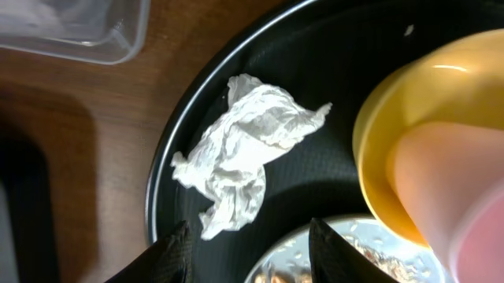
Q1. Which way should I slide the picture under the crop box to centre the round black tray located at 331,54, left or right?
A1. left

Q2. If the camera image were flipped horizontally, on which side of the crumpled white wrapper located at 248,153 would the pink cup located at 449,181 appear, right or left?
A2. left

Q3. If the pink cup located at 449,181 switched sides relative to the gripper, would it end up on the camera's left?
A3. yes

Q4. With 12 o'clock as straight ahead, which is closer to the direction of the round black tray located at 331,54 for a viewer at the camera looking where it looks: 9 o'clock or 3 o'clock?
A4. 3 o'clock

